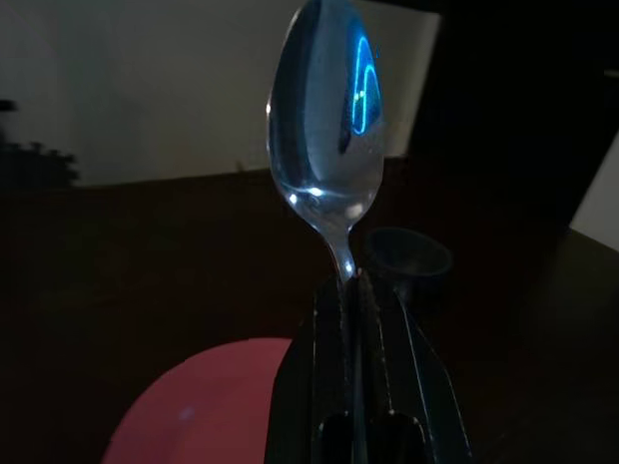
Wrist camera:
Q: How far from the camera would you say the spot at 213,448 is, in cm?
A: 26.7 cm.
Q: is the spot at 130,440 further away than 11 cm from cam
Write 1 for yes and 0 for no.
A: 1
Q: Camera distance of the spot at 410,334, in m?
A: 0.078 m.
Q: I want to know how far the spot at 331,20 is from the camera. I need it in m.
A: 0.115 m.
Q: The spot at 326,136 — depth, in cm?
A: 11.7 cm.
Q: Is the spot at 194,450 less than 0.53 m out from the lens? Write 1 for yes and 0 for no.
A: 1
